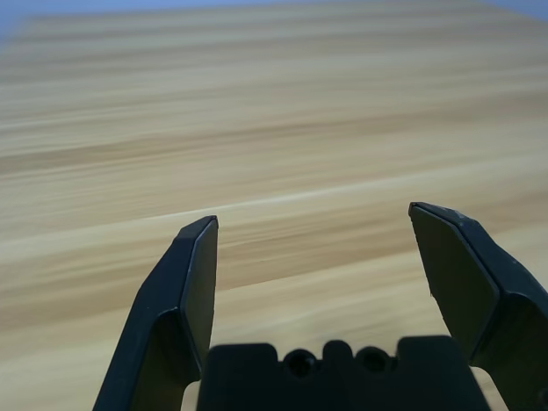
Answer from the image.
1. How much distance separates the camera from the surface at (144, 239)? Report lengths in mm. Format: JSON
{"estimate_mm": 278}
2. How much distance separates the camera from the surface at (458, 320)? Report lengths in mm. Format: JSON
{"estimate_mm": 89}
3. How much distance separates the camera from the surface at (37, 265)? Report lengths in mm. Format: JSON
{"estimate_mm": 254}
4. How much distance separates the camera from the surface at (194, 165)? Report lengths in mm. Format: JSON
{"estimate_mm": 339}
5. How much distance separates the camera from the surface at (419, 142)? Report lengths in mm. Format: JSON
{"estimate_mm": 378}
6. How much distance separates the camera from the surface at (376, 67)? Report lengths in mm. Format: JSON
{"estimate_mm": 473}
